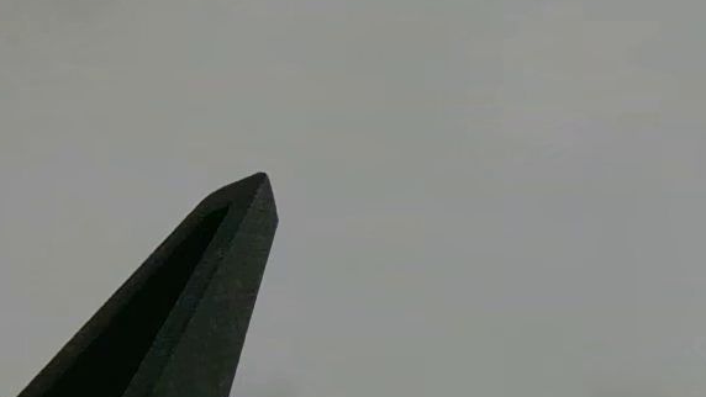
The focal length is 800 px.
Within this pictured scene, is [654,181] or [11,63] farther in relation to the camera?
[11,63]

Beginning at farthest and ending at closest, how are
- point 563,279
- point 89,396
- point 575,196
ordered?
point 575,196 → point 563,279 → point 89,396

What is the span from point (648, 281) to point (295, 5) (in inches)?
8.60

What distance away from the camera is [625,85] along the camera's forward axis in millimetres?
319

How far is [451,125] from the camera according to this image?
1.006ft

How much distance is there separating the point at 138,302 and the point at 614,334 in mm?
164

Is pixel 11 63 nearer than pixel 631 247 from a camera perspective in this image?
No

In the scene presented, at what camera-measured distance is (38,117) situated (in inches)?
13.00

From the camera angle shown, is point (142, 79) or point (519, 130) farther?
point (142, 79)

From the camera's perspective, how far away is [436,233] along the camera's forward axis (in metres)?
0.263

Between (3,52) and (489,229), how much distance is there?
8.90 inches

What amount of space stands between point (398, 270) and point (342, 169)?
0.055m

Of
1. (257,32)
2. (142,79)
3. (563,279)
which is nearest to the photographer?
(563,279)

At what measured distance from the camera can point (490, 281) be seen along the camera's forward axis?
245mm

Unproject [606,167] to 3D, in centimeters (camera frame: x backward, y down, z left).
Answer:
(-28.2, -1.2, -9.2)

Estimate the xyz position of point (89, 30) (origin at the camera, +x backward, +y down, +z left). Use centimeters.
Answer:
(-37.8, -7.2, 11.1)

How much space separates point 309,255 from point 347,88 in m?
0.094

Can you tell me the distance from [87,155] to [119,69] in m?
0.056

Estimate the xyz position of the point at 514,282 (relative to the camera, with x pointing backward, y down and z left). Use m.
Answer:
(-0.244, 0.026, -0.050)

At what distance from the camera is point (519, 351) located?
22.4 centimetres

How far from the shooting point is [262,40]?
14.28 inches

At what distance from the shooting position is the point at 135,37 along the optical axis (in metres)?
0.371

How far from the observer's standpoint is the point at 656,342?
22.0 centimetres
